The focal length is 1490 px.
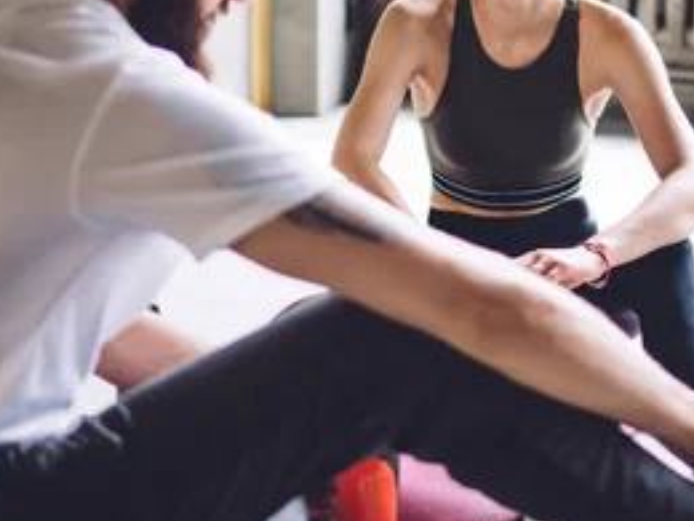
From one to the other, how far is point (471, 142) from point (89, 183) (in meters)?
1.35

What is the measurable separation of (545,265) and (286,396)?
0.85 m

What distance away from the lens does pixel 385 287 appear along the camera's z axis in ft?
4.57

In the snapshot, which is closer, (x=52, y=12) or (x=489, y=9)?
(x=52, y=12)

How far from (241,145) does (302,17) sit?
176 inches

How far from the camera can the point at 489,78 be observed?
2.57 meters

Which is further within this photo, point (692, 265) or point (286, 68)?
point (286, 68)

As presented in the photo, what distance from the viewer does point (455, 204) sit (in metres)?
2.65

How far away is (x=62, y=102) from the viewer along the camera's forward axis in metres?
1.32

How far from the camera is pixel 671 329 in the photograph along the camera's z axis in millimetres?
2353

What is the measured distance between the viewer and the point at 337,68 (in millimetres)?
5915

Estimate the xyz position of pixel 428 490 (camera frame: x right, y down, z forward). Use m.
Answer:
(0.13, 0.36, 2.34)

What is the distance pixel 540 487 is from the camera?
1513 mm

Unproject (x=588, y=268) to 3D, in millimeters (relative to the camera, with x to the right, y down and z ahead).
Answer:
(363, 12, 2229)

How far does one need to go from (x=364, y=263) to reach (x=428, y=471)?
42.6 inches

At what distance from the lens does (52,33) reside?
1.35 metres

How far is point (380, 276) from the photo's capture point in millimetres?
1389

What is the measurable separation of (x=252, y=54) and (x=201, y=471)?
444 centimetres

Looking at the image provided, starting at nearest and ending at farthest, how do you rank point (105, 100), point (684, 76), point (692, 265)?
point (105, 100) → point (692, 265) → point (684, 76)

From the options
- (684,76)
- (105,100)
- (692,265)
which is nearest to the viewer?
(105,100)

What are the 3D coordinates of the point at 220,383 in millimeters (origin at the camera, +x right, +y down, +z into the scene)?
(-119, 115, 1426)

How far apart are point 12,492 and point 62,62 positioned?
395 millimetres
